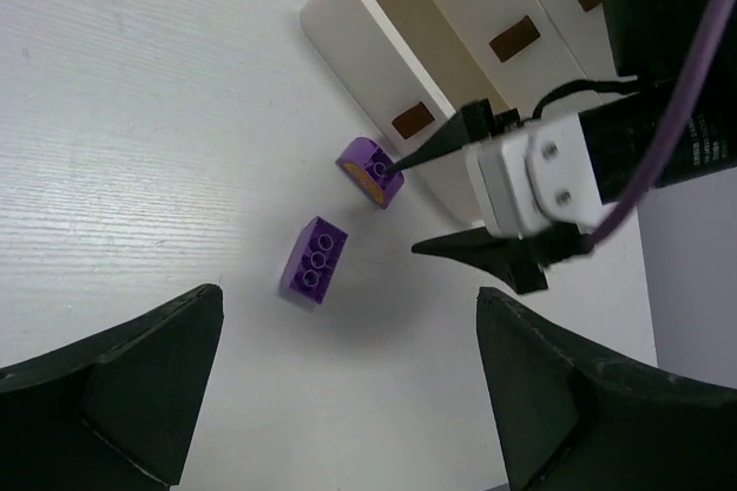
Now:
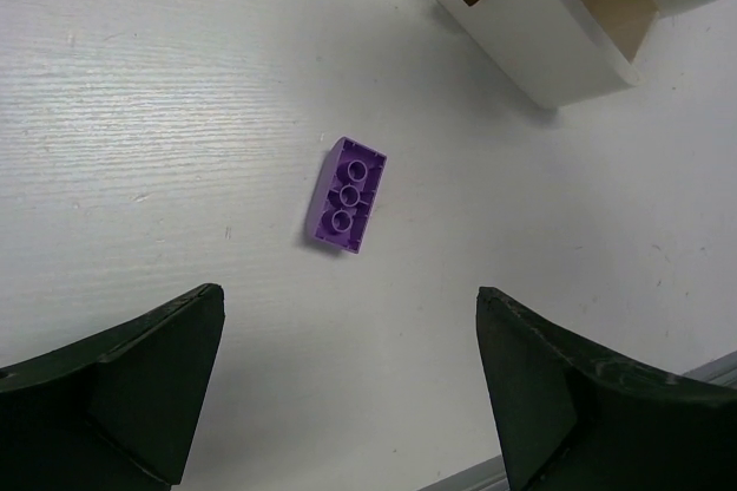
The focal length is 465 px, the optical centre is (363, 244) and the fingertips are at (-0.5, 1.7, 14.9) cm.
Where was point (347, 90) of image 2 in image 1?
[321, 185]
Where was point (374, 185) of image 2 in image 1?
[337, 255]
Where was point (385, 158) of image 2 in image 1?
[346, 236]
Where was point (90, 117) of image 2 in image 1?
[133, 180]
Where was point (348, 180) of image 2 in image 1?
[318, 249]
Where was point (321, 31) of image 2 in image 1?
[305, 143]
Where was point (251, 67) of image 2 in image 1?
[254, 161]
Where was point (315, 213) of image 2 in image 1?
[290, 270]
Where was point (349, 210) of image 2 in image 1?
[317, 271]
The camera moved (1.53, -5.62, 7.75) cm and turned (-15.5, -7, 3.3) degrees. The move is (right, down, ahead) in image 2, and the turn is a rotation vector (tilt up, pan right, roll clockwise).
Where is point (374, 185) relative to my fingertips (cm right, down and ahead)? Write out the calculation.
Same point in image 1: (337, 255)
Lens distortion: small
Without the rotation = (337, 255) rotated by (15.5, 7, -3.3) degrees = (391, 127)
Parallax in y = 127 − 185 = -58 px
Pixels from centre = 127 − 244 = -117 px
Depth = (focal length × move down − pixels from centre × move ahead) / parallax = (465 × (-5.62) − (-117) × 7.75) / (-58) = (-2613.3 − (-906.75)) / (-58) = -1706.55 / (-58) = 29.4 cm
Right of the camera = (x − centre x) × depth / focal length = (374 − 363) × 29.4 / 465 = 0.7 cm
Down from the camera = (y − centre y) × depth / focal length = (185 − 244) × 29.4 / 465 = -3.7 cm
From the fingertips = (right, down, depth) − fingertips = (0.7, -3.7, 29.4) − (-0.5, 1.7, 14.9) = (1.2, -5.4, 14.5) cm
Between the fingers? no
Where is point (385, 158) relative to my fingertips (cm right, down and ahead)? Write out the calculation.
Same point in image 1: (346, 236)
Lens distortion: small
Without the rotation = (346, 236) rotated by (15.5, 7, -3.3) degrees = (400, 105)
Parallax in y = 105 − 158 = -53 px
Pixels from centre = 105 − 244 = -139 px
Depth = (focal length × move down − pixels from centre × move ahead) / parallax = (465 × (-5.62) − (-139) × 7.75) / (-53) = (-2613.3 − (-1077.25)) / (-53) = -1536.05 / (-53) = 29.0 cm
Right of the camera = (x − centre x) × depth / focal length = (385 − 363) × 29.0 / 465 = 1.4 cm
Down from the camera = (y − centre y) × depth / focal length = (158 − 244) × 29.0 / 465 = -5.4 cm
From the fingertips = (right, down, depth) − fingertips = (1.4, -5.4, 29.0) − (-0.5, 1.7, 14.9) = (1.9, -7.1, 14.1) cm
Between the fingers? no
